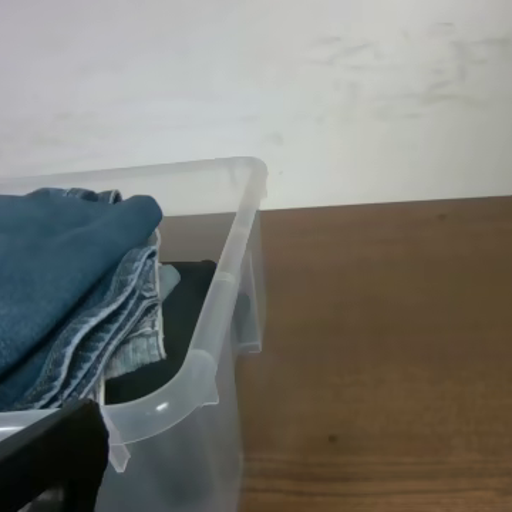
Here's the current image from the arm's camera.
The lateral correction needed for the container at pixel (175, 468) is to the left.
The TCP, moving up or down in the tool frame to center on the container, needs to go 4 inches down.
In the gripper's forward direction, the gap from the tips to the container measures 3 inches.
